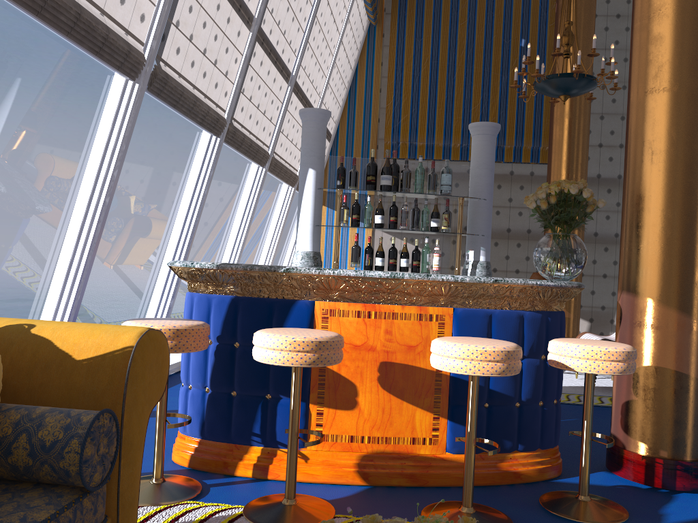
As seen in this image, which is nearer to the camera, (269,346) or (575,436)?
(269,346)

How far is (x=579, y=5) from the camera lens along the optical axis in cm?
763

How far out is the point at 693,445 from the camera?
10.3 feet

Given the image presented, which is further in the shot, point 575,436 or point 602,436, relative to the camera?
point 575,436

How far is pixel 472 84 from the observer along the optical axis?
9.39 m

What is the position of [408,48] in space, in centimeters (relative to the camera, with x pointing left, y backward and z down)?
(-73, -950, -346)

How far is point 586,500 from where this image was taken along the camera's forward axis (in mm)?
2811

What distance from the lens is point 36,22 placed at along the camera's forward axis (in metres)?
22.4

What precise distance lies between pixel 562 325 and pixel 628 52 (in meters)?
7.64

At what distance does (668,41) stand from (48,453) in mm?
3384

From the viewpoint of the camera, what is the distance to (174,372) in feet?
18.6

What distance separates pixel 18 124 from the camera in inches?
847

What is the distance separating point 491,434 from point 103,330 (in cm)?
201

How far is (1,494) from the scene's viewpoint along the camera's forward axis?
61.5 inches

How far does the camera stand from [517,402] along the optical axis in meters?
3.16

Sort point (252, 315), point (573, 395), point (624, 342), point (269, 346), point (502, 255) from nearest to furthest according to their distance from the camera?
1. point (269, 346)
2. point (252, 315)
3. point (624, 342)
4. point (573, 395)
5. point (502, 255)

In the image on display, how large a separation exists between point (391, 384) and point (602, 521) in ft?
3.67

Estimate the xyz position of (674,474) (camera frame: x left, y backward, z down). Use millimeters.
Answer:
(-1611, -3117, 1068)

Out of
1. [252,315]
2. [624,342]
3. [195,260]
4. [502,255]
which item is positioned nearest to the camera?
[252,315]

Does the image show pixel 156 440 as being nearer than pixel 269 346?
No

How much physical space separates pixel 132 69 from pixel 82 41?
19.9 inches

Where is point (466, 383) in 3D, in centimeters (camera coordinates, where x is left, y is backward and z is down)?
(-53, -306, 58)

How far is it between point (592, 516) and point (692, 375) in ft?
3.25
